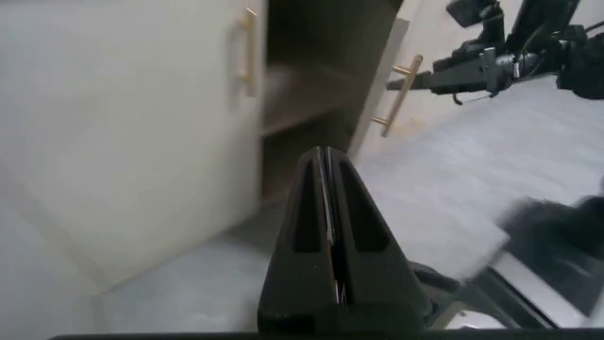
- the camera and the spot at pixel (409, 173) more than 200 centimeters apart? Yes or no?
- No.
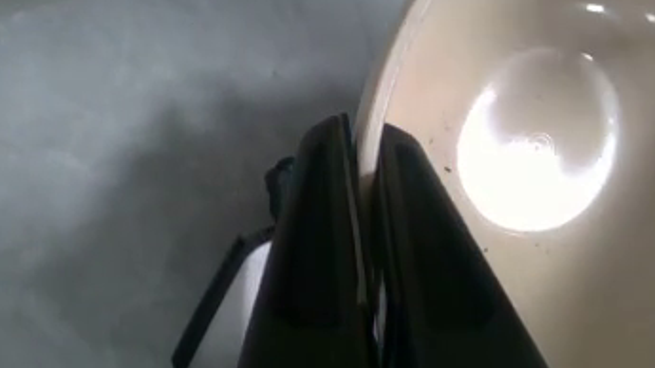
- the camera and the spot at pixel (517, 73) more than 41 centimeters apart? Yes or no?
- No.
